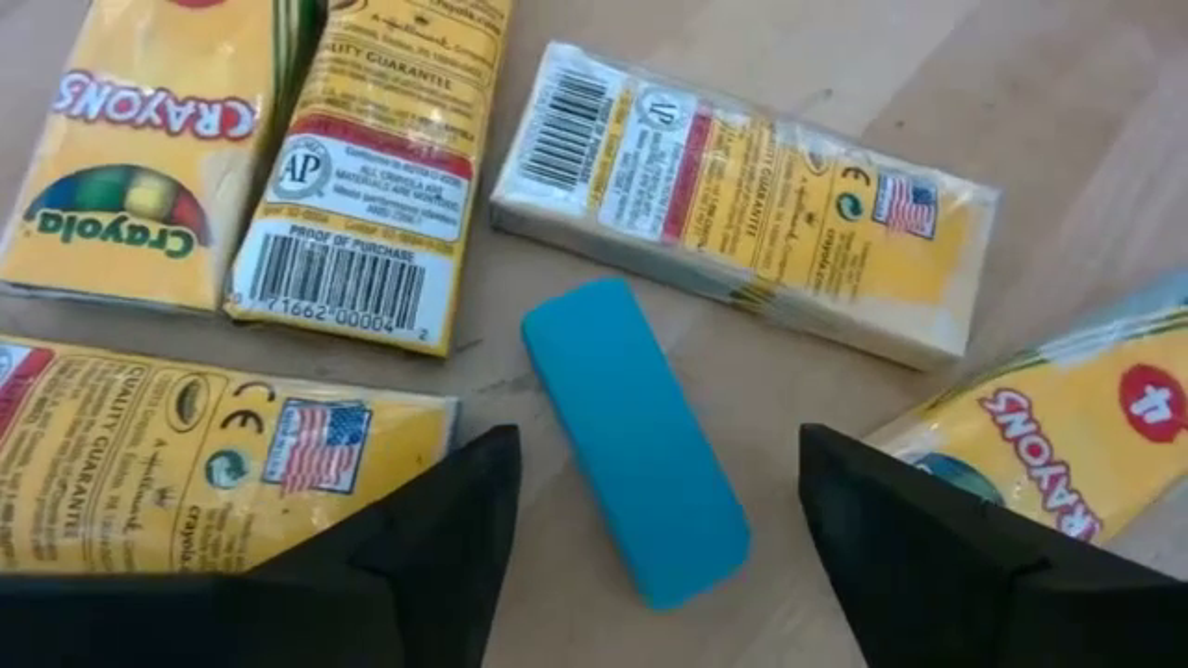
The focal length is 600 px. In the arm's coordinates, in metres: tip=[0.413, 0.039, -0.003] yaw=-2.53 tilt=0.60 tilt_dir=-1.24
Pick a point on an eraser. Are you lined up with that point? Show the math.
Eraser: pixel (633, 440)
Where the gripper would land if lowered straight down: (654, 444)
Error right in the picture ≈ -0.008 m
Error up in the picture ≈ -0.001 m
Picture right, in the arm's axes = (cos(yaw), sin(yaw)) = (cos(-2.53), sin(-2.53)) = (-0.819, -0.574)
Picture up, in the arm's axes = (-sin(yaw), cos(yaw)) = (0.574, -0.819)
Move = error right × picture right + error up × picture up = -0.008 × (-0.819, -0.574) + (-0.001) × (0.574, -0.819) = (0.006, 0.005) m
Target = tip + move = (0.413, 0.039) + (0.006, 0.005) = (0.419, 0.044) m
Distance to move = √(0.006² + 0.005²) = 0.008 m
Lined up (within 0.02 m)? 0.008 < 0.02, so yes
